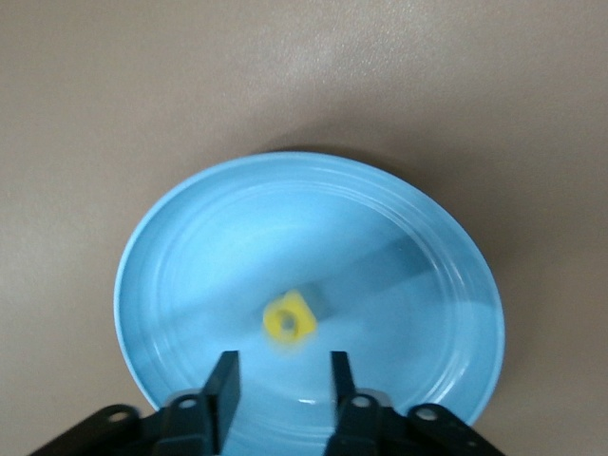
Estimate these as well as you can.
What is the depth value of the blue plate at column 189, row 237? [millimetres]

189 millimetres.

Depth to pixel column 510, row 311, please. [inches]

7.6 inches.

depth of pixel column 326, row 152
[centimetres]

17.7 centimetres.

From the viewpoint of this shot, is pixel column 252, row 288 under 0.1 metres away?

No.

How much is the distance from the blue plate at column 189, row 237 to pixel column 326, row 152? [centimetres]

8.2 centimetres.

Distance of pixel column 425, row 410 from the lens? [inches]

4.2 inches.

